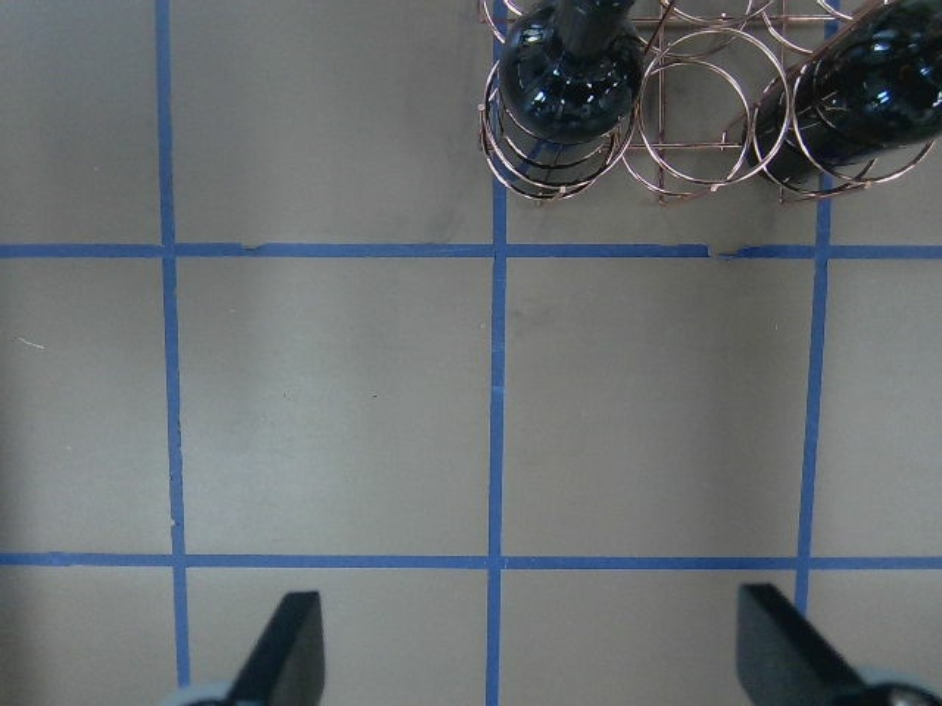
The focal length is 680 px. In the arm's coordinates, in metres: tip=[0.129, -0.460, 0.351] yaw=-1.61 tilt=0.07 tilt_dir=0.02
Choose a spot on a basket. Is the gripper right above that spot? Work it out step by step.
Basket: pixel (692, 131)
Going straight down, the gripper lands at: (493, 407)
Offset right in the picture ≈ 0.148 m
Offset up in the picture ≈ 0.201 m
Picture right, in the arm's axes = (cos(yaw), sin(yaw)) = (cos(-1.61), sin(-1.61)) = (-0.039, -0.999)
Picture up, in the arm's axes = (-sin(yaw), cos(yaw)) = (0.999, -0.039)
Move = offset right × picture right + offset up × picture up = 0.148 × (-0.039, -0.999) + 0.201 × (0.999, -0.039) = (0.195, -0.156) m
Goal = tip + move = (0.129, -0.460) + (0.195, -0.156) = (0.324, -0.616) m
Length of the move = √(0.195² + (-0.156)²) = 0.250 m
Lined up (within 0.02 m)? 0.250 ≥ 0.02, so no
